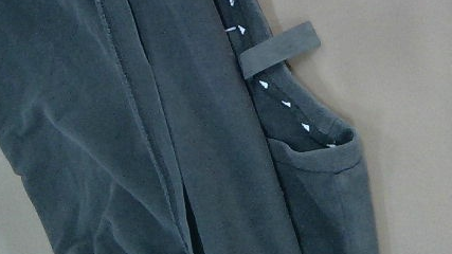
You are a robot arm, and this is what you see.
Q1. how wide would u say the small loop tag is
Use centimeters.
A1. 1.6 cm.

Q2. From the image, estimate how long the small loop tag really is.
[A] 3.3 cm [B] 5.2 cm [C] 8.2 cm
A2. B

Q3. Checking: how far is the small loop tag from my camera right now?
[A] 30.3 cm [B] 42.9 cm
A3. A

